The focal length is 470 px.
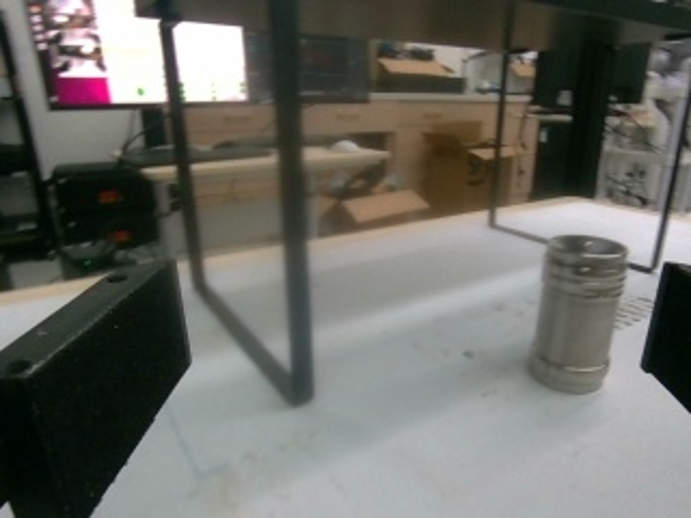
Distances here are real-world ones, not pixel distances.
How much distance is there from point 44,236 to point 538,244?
8.028 ft

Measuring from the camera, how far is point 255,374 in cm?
27.2

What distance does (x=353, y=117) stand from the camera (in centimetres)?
270.3

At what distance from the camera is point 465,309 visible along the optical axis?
13.79 inches

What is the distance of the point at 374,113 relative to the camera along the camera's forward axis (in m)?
2.765

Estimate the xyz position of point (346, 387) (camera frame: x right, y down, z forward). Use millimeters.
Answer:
(1, 71, 259)

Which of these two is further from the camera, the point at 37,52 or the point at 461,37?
the point at 37,52

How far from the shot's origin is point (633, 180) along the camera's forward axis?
8.868ft

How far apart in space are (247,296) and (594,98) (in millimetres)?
1422

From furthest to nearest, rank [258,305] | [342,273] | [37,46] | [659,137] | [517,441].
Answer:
[659,137]
[37,46]
[342,273]
[258,305]
[517,441]

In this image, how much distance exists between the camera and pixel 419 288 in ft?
1.281

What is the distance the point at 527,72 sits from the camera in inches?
96.53

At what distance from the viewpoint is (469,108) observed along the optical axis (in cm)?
302.4

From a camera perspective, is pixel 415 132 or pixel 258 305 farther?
pixel 415 132

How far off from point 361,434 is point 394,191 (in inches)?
96.63

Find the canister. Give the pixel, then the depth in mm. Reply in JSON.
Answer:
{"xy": [579, 314], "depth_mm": 235}

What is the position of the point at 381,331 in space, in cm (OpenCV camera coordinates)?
(2.5, 4.9, 31.9)

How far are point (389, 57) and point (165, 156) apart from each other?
166.4cm
